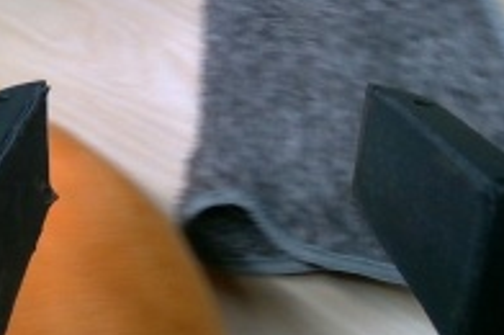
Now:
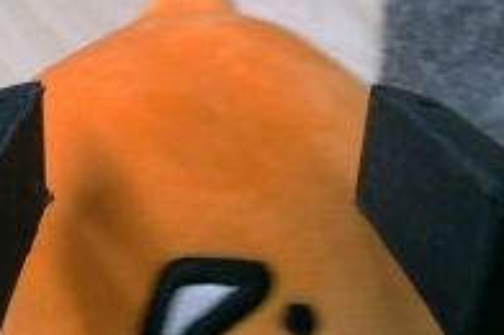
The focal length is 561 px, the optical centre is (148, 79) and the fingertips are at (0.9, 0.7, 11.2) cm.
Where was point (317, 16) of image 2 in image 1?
[146, 82]
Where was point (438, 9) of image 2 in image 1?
[244, 59]
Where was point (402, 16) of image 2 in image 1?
[213, 72]
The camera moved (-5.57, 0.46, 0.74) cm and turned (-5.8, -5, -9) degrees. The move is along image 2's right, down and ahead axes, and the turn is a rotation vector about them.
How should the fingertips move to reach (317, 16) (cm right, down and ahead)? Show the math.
Match in image 1: (146, 82)
Lens distortion: small
With the camera's turn undone = (146, 82) rotated by (5.8, 5, 9) degrees = (199, 29)
Shift in x = 199 - 317 = -118 px
Pixels from centre = 199 - 148 = 51 px
Depth = (focal length * move right - pixels from centre * move ahead) / shift = (561 * (-5.57) - 51 * 0.74) / (-118) = (-3124.77 - 37.74) / (-118) = -3162.51 / (-118) = 26.8 cm
Right of the camera = (x - centre x) * depth / focal length = (317 - 148) * 26.8 / 561 = 8.1 cm
Down from the camera = (y - centre y) * depth / focal length = (16 - 79) * 26.8 / 561 = -3.0 cm
From the fingertips = (right, down, depth) - fingertips = (8.1, -3.0, 26.8) - (0.9, 0.7, 11.2) = (7.2, -3.7, 15.6) cm
If I closed now, would that point be between the fingertips? no
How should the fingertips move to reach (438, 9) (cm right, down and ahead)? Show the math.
Match in image 1: (244, 59)
Lens distortion: small
With the camera's turn undone = (244, 59) rotated by (5.8, 5, 9) degrees = (303, 21)
Shift in x = 303 - 438 = -135 px
Pixels from centre = 303 - 148 = 155 px
Depth = (focal length * move right - pixels from centre * move ahead) / shift = (561 * (-5.57) - 155 * 0.74) / (-135) = (-3124.77 - 114.7) / (-135) = -3239.47 / (-135) = 24.0 cm
Right of the camera = (x - centre x) * depth / focal length = (438 - 148) * 24.0 / 561 = 12.4 cm
Down from the camera = (y - centre y) * depth / focal length = (9 - 79) * 24.0 / 561 = -3.0 cm
From the fingertips = (right, down, depth) - fingertips = (12.4, -3.0, 24.0) - (0.9, 0.7, 11.2) = (11.5, -3.7, 12.8) cm
If I closed now, would that point be between the fingertips? no
